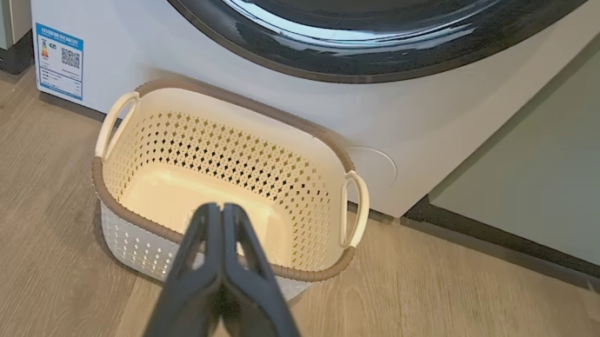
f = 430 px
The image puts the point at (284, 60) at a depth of 462 mm.
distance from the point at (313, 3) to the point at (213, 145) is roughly 253 mm
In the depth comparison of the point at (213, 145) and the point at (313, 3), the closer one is the point at (313, 3).
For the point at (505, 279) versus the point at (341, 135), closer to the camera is the point at (341, 135).
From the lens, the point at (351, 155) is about 611 mm away.
